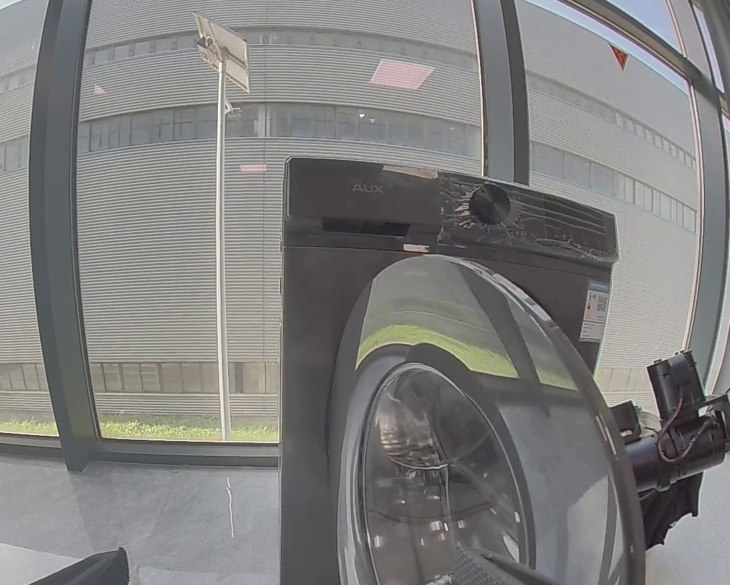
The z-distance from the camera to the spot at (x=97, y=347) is 96 centimetres.
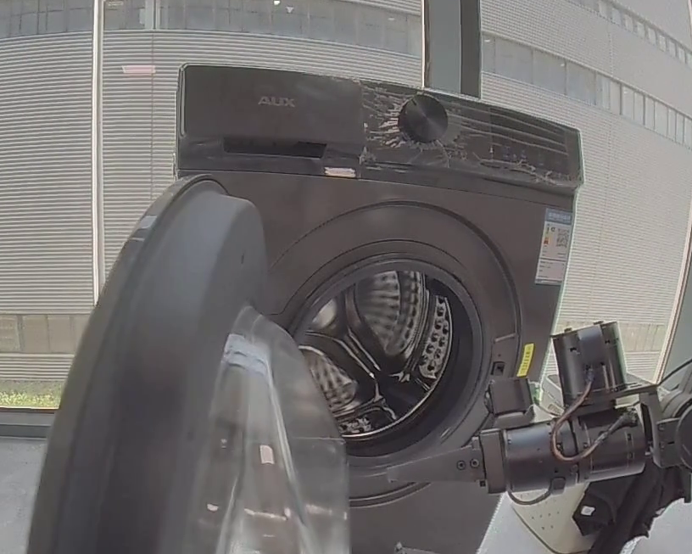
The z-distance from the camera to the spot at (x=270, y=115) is 49 centimetres.
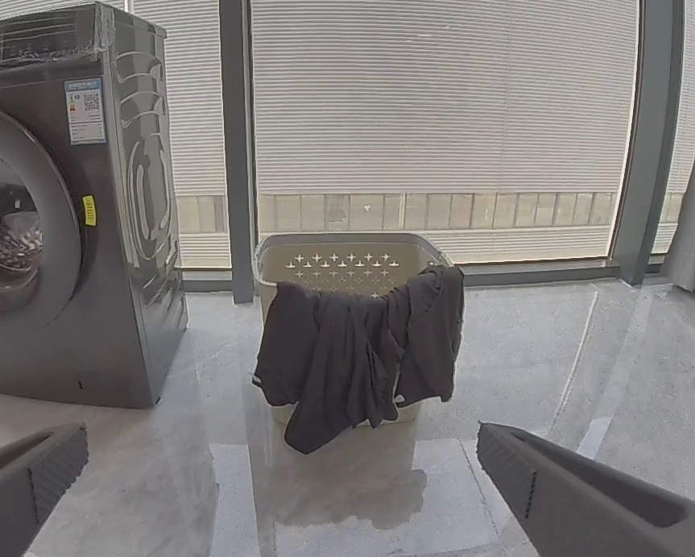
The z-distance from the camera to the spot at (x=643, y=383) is 101 centimetres.
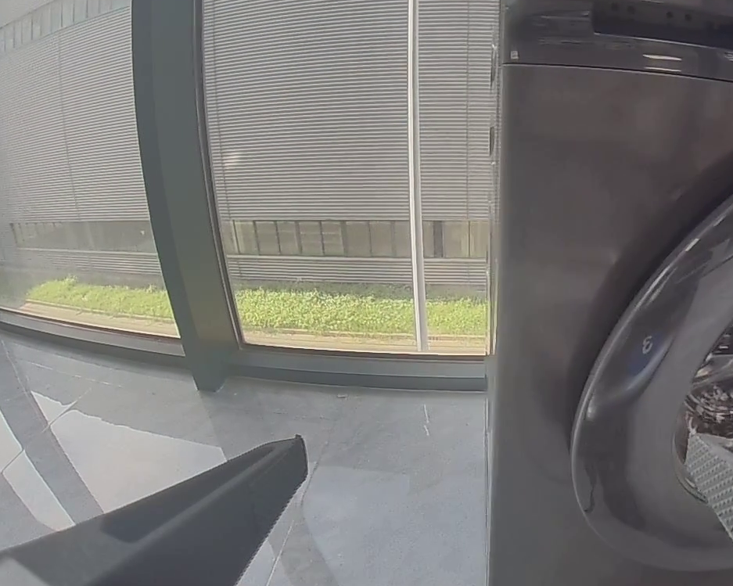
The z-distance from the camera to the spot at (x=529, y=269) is 25 centimetres.
